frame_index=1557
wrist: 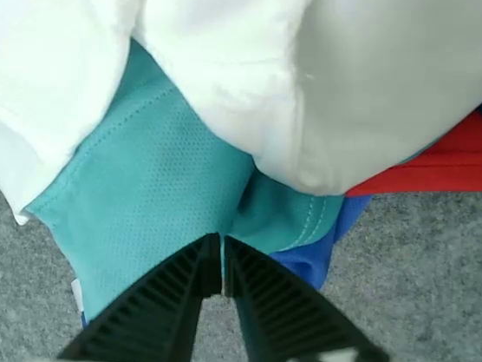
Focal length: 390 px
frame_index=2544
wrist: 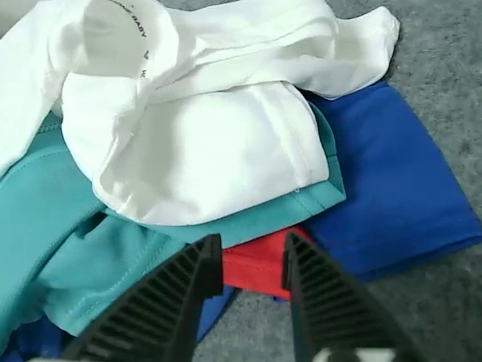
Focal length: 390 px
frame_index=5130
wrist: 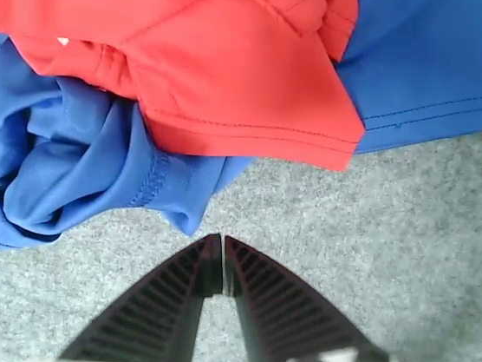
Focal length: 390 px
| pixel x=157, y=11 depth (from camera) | 14.2 centimetres |
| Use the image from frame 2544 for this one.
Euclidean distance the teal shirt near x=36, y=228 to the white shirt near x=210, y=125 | 9.2 centimetres |
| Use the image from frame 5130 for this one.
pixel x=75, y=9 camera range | 14.3 centimetres |
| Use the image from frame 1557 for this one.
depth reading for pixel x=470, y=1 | 11.6 centimetres |
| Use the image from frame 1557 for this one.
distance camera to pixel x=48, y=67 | 10.9 centimetres |
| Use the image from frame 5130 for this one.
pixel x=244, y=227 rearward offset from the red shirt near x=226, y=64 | 7.1 centimetres |
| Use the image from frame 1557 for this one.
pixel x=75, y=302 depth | 25.8 centimetres |
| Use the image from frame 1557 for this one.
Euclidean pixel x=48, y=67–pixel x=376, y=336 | 19.3 centimetres |
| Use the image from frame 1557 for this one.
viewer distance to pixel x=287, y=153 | 10.6 centimetres |
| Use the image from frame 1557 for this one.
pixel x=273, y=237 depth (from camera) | 14.2 centimetres |
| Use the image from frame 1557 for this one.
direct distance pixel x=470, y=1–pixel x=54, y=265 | 26.0 centimetres |
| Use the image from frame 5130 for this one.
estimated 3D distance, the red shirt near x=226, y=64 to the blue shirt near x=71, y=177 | 7.2 centimetres |
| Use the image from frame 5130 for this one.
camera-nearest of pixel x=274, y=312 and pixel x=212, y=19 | pixel x=274, y=312 |
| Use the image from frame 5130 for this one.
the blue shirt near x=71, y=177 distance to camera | 13.4 centimetres |
